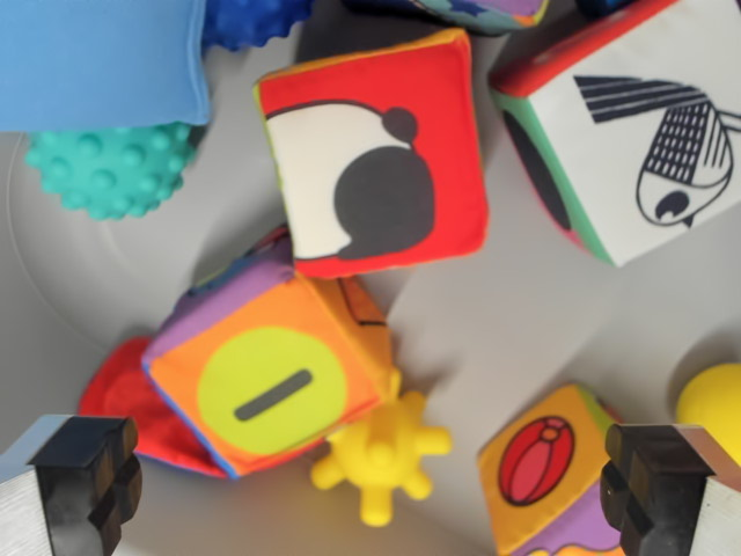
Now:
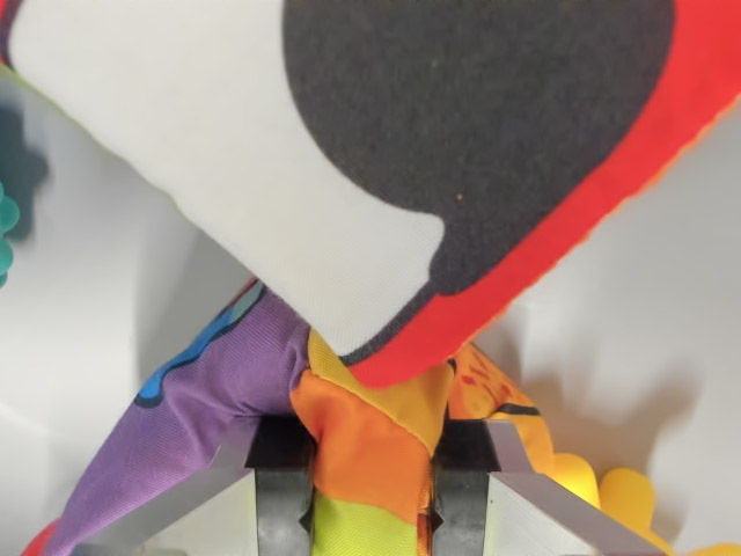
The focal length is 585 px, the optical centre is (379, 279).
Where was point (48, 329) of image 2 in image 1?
[163, 219]
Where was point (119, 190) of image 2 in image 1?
[233, 169]
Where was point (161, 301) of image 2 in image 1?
[228, 228]
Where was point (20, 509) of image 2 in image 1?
[102, 305]
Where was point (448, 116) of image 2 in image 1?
[390, 222]
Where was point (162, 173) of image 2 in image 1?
[303, 204]
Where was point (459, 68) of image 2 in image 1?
[397, 211]
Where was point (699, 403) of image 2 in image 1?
[462, 372]
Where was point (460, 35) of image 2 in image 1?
[401, 203]
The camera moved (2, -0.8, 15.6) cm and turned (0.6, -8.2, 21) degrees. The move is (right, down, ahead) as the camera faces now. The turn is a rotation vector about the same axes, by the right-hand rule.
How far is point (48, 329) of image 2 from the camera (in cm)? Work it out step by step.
Same point in image 1: (163, 219)
Lens distortion: small
With the camera's turn undone = (163, 219) rotated by (-0.6, 8.2, -21) degrees = (247, 291)
Disparity in x = 247 - 48 = 199 px
Pixels from centre = 247 - 379 = -132 px
Depth = (focal length * move right - pixels from centre * move ahead) / disparity = (585 * 2 - (-132) * 15.6) / 199 = (1170 - (-2059.2)) / 199 = 3229.2 / 199 = 16.2 cm
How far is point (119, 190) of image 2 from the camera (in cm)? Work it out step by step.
Same point in image 1: (233, 169)
Lens distortion: small
With the camera's turn undone = (233, 169) rotated by (-0.6, 8.2, -21) degrees = (290, 221)
Disparity in x = 290 - 119 = 171 px
Pixels from centre = 290 - 379 = -89 px
Depth = (focal length * move right - pixels from centre * move ahead) / disparity = (585 * 2 - (-89) * 15.6) / 171 = (1170 - (-1388.4)) / 171 = 2558.4 / 171 = 15.0 cm
